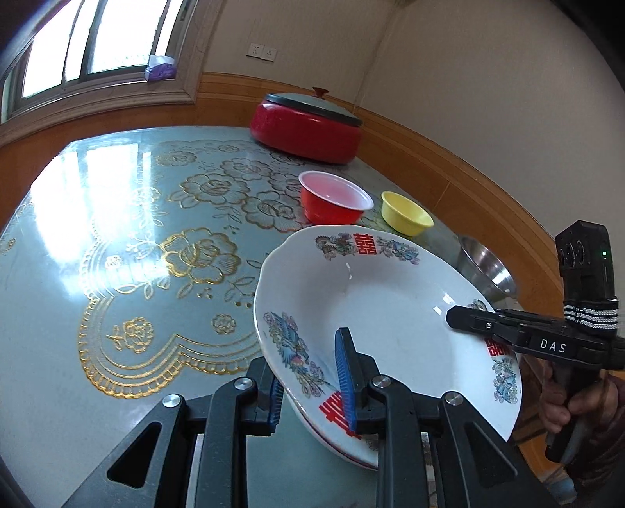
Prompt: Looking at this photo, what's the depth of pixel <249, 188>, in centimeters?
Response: 37.6

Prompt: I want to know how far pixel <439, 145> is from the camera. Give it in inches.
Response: 42.8

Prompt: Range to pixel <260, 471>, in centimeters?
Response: 11.9

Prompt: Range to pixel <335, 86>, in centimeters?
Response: 125.8

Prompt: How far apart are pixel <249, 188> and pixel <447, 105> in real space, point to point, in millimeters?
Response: 1322

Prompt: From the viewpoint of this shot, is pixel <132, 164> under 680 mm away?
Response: yes

